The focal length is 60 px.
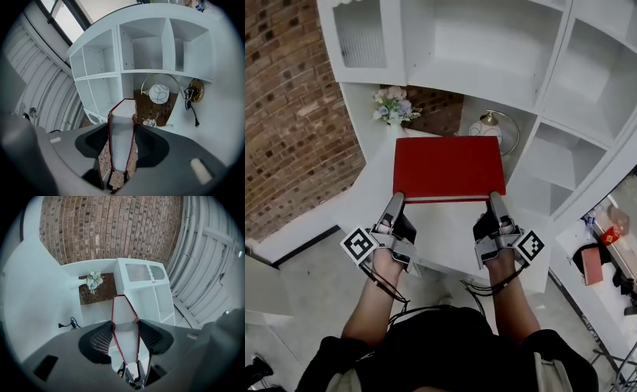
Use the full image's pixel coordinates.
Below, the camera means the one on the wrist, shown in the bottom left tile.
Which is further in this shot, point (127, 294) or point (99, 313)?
point (99, 313)

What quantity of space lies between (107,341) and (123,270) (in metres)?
0.471

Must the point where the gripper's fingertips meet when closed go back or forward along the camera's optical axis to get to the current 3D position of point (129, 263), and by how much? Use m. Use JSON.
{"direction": "forward", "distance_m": 0.388}

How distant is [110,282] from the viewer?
0.906 meters

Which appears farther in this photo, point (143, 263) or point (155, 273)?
point (155, 273)

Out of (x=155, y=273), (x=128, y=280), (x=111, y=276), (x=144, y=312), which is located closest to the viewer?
(x=128, y=280)

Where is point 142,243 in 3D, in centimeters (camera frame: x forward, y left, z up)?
(64.0, -25.5, 68.7)

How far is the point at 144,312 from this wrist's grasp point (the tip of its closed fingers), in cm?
71.3

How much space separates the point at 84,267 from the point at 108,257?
340mm

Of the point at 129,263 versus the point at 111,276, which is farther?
the point at 111,276

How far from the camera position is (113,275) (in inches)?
32.81

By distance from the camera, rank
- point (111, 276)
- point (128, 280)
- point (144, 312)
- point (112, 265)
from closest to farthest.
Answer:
point (128, 280)
point (112, 265)
point (144, 312)
point (111, 276)

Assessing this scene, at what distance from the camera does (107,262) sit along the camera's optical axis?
48.4cm

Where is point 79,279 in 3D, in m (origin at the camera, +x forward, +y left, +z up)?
(0.496, 0.448, 0.135)

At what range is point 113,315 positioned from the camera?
102 millimetres

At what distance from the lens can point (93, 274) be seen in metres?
0.489

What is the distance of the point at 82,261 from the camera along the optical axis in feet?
1.249

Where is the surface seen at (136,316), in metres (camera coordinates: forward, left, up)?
(0.098, -0.023, -0.042)

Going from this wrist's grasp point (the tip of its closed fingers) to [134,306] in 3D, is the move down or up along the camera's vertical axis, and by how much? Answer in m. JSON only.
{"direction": "down", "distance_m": 0.119}

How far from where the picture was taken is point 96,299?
3.401 ft

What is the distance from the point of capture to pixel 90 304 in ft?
3.482

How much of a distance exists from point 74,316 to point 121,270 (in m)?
0.632

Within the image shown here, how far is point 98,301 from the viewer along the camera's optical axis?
1108mm

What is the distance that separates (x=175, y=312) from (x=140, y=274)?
1480mm

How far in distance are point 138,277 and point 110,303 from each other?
83.1 centimetres

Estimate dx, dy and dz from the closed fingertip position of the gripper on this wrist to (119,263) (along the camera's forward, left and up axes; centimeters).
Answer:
(35.4, 4.8, 31.0)

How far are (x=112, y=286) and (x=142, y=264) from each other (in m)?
0.599
